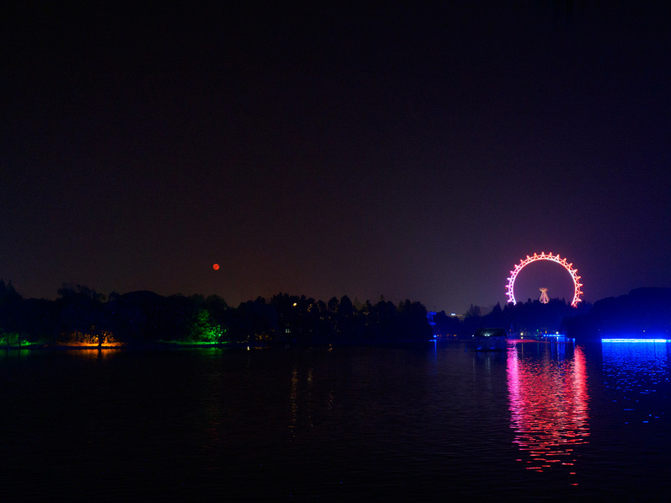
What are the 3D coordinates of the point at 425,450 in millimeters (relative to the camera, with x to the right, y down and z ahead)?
(3197, 7063, 24571)

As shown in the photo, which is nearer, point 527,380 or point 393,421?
point 393,421

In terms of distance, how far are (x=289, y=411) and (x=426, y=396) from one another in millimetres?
11243

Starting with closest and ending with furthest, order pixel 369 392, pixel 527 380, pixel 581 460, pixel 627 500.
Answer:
pixel 627 500, pixel 581 460, pixel 369 392, pixel 527 380

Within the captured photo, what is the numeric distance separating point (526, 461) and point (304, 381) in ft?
130

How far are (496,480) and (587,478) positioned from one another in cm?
260

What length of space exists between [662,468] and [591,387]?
3078 centimetres

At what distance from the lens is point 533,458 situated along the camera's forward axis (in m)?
22.6

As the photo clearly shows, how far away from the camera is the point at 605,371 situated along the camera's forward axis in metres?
72.0

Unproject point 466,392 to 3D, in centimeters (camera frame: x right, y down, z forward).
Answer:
(906, 971, 4769)

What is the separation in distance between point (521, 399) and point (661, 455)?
18.9 meters

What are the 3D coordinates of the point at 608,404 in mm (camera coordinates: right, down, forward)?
(15423, 8669, 38665)

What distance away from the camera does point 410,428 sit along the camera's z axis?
29.9 meters

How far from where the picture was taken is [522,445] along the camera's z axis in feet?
82.8

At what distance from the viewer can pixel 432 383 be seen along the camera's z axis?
5581cm

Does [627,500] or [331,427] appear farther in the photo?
[331,427]

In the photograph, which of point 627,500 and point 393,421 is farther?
point 393,421

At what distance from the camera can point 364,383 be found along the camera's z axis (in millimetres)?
56176

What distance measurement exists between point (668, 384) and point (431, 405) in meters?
25.0

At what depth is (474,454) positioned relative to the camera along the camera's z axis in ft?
77.3

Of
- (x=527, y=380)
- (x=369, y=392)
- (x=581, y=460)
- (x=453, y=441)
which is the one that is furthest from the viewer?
(x=527, y=380)

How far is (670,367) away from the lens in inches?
3053

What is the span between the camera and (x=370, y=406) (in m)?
38.8
